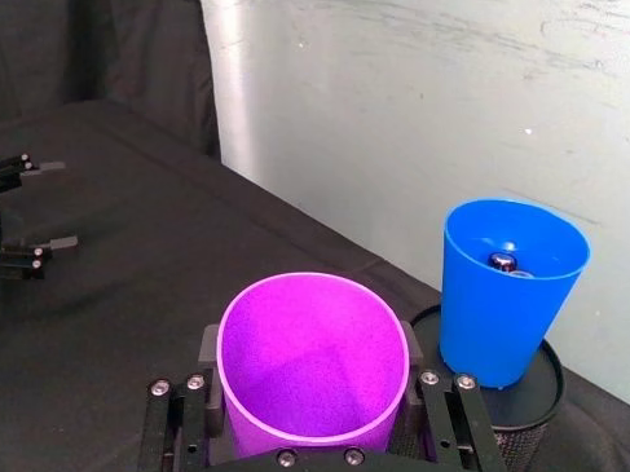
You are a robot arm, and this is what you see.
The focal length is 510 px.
[request] Work out how far the purple cup near (312, 349) is from the camera's viewpoint. Answer in cm. Number only.
[reply] 17.3
[request] How far away from the viewer does the blue cup near (498, 314) sit (cm)? Number only.
[reply] 22.7
[request] What's the real length of the blue cup near (498, 314), longest dimension (cm)? Number only.
[reply] 9.4
